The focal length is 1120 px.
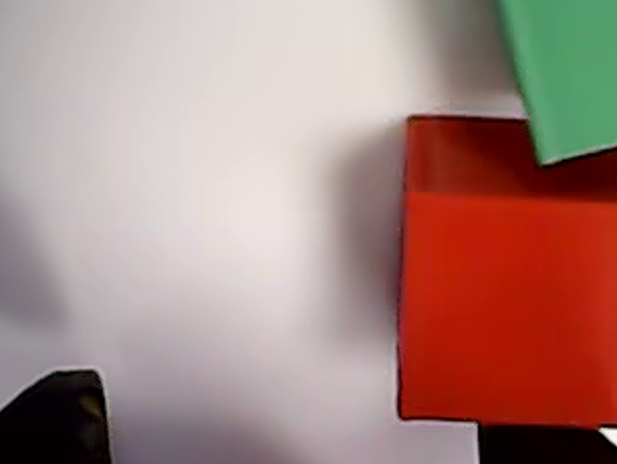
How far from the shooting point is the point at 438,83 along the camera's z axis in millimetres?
95

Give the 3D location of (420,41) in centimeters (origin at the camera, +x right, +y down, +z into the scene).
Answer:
(1.0, -1.6, 9.4)

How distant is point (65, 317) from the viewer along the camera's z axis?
0.108 m

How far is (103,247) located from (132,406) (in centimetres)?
1.8

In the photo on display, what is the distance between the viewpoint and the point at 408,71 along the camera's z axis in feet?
0.312

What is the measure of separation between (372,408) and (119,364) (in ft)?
0.084

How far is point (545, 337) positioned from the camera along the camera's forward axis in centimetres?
9.0

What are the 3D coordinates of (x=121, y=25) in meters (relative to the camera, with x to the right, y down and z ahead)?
(-0.017, -0.018, 0.096)

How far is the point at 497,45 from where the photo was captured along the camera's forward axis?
93 mm

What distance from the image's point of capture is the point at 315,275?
103 millimetres

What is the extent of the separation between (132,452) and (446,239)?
4.5 centimetres

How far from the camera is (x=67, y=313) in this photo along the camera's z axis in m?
0.108

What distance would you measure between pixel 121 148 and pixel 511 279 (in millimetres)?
37

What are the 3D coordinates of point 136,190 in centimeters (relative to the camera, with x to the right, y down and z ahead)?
(-1.6, -0.4, 10.2)

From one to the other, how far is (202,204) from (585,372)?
0.038m

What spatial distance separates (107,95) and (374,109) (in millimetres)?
24

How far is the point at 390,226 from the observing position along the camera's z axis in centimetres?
10.1

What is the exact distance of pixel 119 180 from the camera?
10.2 cm
